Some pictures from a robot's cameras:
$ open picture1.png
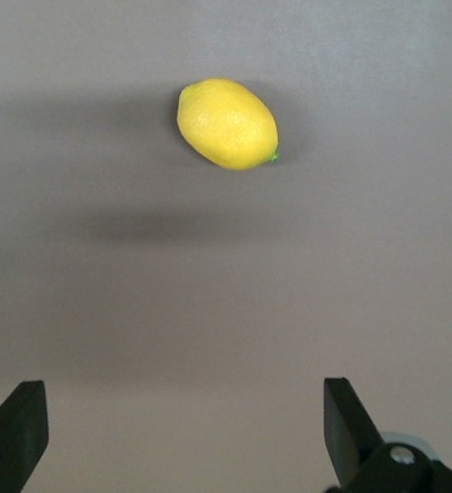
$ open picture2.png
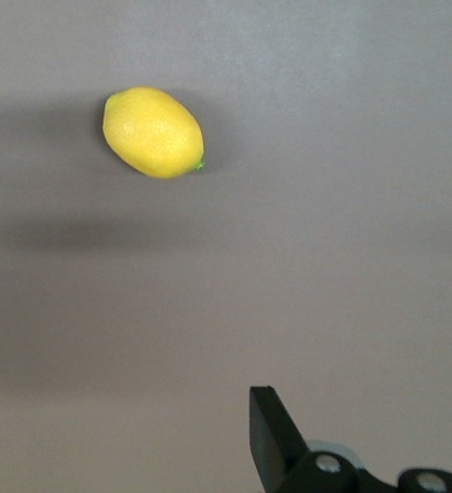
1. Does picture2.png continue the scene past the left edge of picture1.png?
no
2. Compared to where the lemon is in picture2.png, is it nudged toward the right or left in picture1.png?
right
